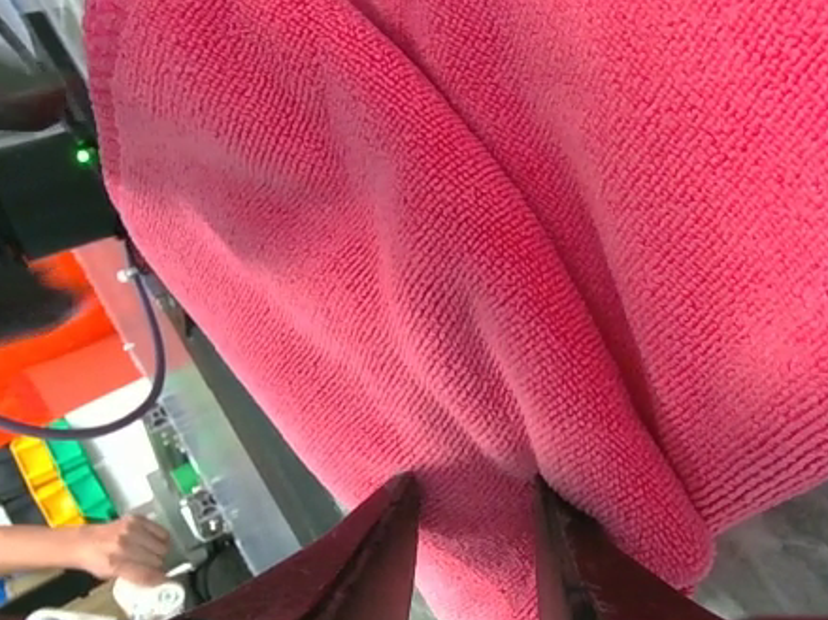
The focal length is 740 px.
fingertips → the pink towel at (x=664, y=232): 0.07 metres
